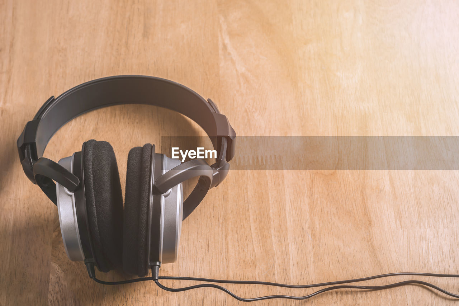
**Does the ear cup seen at <137, 211> or the headphone headband seen at <112, 97> sit farther from the camera?**
The headphone headband.

**Could you tell me how far apart the ear cup seen at <137, 211> and the silver ear cup housing seen at <167, 213> really are (mm)?**
About 23 mm.

**what is distance of point <445, 241> to the camera
Give it in mm.**
About 448 mm.

**I'd like the distance from the camera to the silver ear cup housing seen at <167, 213>. Give it in mm.**
About 359 mm.

**What's the depth of the headphones seen at <143, 180> in this frame (mm)?**
About 353 mm.

**what depth is point <446, 112> at
Give it in mm.**
About 523 mm.

**Please estimate how far the headphone headband seen at <112, 97> lies from the headphones seen at <143, 180>. Give it in mm.**
About 161 mm.

**How far from the camera would you say point <85, 30> is (mm)?**
About 544 mm.

